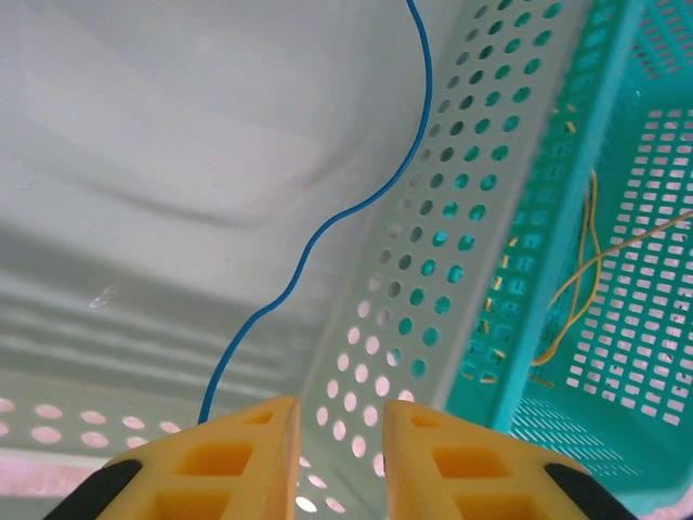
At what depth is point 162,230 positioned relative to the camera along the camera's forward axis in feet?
0.602

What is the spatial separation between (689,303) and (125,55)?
399 mm

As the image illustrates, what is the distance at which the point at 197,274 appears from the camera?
194mm

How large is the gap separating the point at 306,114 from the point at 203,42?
5.6 cm

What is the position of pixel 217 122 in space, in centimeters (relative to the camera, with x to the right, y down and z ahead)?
(-5.4, -6.2, 18.9)

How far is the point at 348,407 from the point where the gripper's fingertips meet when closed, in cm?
11.9

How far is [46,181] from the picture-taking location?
15.9 centimetres

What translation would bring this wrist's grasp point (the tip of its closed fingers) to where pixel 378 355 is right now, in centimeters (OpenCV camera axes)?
(1.8, 1.0, 10.9)

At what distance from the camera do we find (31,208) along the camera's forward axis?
0.517 ft

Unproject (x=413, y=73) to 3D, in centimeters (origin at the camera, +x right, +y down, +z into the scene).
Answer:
(4.2, -10.8, 24.1)

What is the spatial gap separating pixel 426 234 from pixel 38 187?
0.162 meters

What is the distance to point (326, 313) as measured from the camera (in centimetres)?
23.4

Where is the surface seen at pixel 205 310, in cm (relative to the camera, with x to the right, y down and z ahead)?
(-6.3, 2.2, 19.9)

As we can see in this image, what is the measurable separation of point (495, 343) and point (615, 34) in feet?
0.428

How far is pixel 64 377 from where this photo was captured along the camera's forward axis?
172 millimetres

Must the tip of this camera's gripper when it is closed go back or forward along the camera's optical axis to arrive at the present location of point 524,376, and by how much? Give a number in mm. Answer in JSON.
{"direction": "forward", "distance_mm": 69}

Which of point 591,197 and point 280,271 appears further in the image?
point 591,197

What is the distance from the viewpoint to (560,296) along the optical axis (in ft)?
1.173

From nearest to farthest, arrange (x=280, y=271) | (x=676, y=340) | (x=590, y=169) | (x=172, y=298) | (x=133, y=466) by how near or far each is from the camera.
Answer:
(x=133, y=466) < (x=590, y=169) < (x=172, y=298) < (x=280, y=271) < (x=676, y=340)

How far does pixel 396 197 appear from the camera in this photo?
0.761ft

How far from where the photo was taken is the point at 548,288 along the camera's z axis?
0.531 ft

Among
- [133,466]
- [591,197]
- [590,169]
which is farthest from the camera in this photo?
[591,197]

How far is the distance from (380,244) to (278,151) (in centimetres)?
7.1

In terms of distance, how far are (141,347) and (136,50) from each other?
12.3cm

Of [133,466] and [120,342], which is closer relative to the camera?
[133,466]

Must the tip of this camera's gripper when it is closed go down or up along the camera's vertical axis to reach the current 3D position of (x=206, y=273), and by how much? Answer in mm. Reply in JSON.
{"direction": "up", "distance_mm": 30}

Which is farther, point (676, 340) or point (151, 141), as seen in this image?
point (676, 340)
